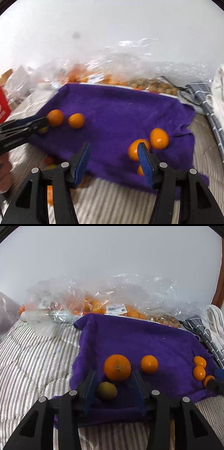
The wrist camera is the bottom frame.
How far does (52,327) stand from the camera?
0.231 metres

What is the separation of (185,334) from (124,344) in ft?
0.704

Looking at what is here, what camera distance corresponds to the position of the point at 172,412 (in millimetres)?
57

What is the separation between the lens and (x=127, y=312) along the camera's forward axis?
11.91 inches

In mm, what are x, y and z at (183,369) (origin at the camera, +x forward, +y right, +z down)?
(193, 162, 68)

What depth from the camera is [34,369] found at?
0.455 feet

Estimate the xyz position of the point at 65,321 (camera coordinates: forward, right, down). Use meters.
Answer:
(0.239, -0.114, -0.041)

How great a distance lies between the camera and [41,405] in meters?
0.054

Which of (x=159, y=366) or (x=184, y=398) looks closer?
(x=184, y=398)

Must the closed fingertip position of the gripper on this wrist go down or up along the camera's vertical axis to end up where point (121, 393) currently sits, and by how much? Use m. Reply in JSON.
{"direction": "down", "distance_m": 0.035}

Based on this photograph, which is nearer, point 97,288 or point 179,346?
point 179,346

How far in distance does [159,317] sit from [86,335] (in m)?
0.265

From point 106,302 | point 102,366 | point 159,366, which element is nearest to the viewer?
point 102,366

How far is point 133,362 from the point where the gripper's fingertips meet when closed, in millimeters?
70

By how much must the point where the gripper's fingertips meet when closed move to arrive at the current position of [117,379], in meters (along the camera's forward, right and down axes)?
(0.010, 0.006, 0.013)

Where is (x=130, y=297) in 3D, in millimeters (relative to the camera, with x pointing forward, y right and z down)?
(319, 57, -129)

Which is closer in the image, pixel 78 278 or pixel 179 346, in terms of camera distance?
pixel 179 346

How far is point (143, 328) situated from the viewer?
26.1 cm

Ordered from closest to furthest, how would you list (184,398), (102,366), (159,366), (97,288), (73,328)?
(184,398), (102,366), (159,366), (73,328), (97,288)

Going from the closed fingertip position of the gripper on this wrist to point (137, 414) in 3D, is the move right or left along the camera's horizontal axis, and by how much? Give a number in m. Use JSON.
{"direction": "right", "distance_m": 0.025}

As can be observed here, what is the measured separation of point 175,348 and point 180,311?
5.18 inches

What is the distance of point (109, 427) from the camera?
0.320 feet

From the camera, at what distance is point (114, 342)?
0.724 ft

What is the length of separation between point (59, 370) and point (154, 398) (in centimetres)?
14.5

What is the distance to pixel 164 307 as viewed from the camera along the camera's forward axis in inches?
12.71

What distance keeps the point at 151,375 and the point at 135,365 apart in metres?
0.034

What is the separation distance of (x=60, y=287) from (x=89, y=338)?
7.69 inches
